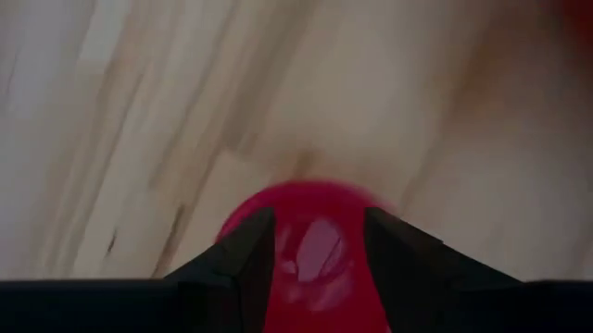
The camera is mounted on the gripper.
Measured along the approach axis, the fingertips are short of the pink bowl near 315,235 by 7 centimeters.
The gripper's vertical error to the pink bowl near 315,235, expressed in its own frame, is 5 centimeters down.
